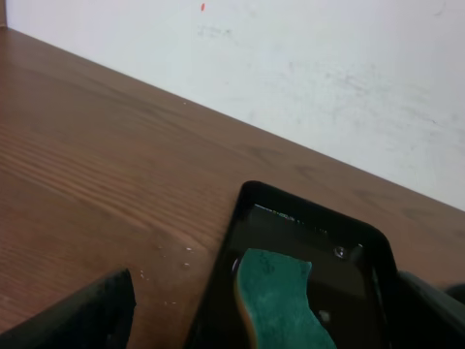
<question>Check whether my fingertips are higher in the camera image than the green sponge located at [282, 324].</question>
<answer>yes</answer>
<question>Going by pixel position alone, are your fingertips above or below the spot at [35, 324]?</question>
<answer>above</answer>
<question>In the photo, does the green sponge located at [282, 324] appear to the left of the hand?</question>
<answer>no</answer>
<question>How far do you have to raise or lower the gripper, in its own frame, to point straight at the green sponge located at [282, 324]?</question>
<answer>down by 5.6 inches</answer>
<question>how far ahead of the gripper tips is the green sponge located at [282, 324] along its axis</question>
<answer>approx. 3.9 inches</answer>
